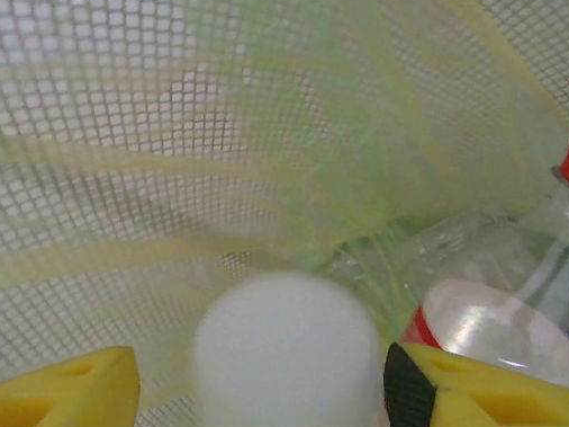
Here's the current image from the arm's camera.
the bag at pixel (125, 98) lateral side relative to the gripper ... Left
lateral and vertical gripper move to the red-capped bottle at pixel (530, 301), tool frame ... 88 millimeters right, 20 millimeters down
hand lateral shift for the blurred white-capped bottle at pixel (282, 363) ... 4 millimeters right
